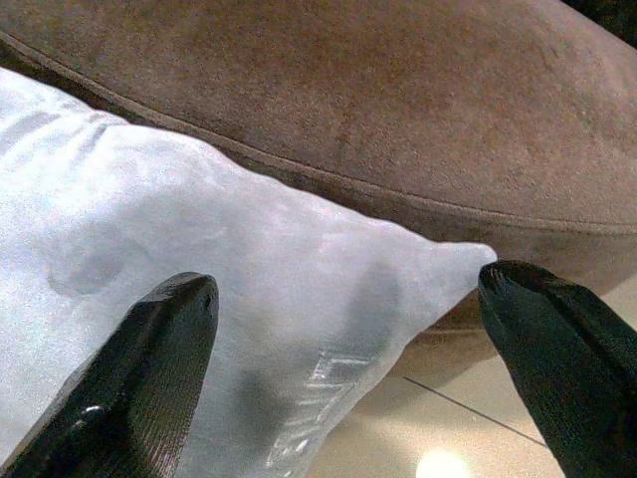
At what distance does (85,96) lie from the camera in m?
0.240

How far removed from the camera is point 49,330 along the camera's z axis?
0.149 meters

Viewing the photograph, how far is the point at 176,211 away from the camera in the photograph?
0.154 meters

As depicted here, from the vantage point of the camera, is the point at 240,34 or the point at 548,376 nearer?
the point at 548,376

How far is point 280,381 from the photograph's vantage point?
0.160m

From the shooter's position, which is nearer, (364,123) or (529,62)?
(364,123)

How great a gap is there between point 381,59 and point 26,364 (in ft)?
0.734

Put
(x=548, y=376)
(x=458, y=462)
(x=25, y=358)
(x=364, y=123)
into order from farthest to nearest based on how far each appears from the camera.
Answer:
(x=458, y=462), (x=364, y=123), (x=25, y=358), (x=548, y=376)

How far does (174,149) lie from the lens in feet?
0.558

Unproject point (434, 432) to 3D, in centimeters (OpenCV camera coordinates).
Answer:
(14.6, 24.9, 49.6)

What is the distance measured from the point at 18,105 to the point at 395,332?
19.0 cm

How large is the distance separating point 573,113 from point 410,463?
1.357 ft

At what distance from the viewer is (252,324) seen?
0.501 ft

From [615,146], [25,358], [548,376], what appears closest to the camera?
[548,376]

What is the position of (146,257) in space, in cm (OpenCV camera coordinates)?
(-6.3, 0.9, 14.9)

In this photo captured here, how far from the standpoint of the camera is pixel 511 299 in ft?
0.299

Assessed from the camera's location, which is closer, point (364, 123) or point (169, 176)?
point (169, 176)

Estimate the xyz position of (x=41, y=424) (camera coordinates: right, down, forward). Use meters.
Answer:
(-0.040, 0.028, 0.058)

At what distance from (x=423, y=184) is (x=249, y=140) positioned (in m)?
0.098

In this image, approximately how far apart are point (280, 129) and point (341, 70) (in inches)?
1.92

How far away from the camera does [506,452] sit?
49.1cm

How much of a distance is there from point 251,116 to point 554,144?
175mm

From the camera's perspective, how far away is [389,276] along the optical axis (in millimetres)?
163
